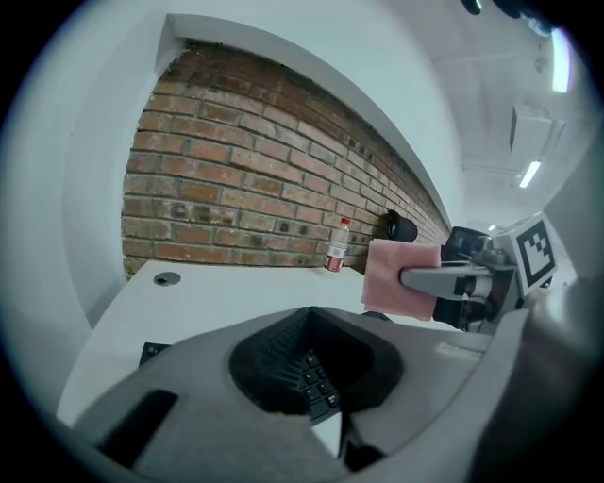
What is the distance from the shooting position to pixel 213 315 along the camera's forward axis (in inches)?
8.65

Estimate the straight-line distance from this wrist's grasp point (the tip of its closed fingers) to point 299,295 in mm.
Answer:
275

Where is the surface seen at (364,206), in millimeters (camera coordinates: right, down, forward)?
(292, -165, 669)

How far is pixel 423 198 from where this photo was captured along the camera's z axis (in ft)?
3.550

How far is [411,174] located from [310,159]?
2.806ft

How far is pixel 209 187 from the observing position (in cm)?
33.9

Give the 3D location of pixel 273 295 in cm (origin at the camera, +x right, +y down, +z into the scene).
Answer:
(-8.2, 14.2, 33.8)

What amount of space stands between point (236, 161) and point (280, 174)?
0.141 m

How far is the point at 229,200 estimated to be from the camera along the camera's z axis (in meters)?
0.376

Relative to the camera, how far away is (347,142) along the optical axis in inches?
20.66

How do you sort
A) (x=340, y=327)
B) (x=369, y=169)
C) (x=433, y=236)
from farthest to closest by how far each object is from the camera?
(x=433, y=236)
(x=369, y=169)
(x=340, y=327)

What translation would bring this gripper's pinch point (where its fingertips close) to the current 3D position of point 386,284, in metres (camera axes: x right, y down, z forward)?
(0.098, 0.006, 0.059)

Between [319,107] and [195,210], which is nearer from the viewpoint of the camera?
[195,210]

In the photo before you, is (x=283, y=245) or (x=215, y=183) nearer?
(x=215, y=183)

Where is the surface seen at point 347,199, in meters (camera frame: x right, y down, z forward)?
(0.184, -0.175, 0.600)

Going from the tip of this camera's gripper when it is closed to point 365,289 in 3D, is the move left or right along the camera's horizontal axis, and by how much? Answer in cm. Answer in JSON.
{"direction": "right", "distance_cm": 7.7}

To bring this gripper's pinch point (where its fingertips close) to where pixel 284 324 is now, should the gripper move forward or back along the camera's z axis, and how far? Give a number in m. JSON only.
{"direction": "back", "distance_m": 0.029}

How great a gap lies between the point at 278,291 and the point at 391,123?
2.474ft

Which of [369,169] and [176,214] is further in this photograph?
[369,169]

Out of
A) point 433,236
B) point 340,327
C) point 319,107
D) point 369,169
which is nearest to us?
point 340,327

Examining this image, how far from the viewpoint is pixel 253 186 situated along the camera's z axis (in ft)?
1.312

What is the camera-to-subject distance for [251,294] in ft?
1.039

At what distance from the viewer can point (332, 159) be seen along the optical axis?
0.512 meters

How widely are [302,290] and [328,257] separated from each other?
6.34 inches

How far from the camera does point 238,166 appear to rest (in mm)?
362

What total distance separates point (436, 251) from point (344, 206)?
1.605 feet

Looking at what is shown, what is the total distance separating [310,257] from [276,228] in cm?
18.9
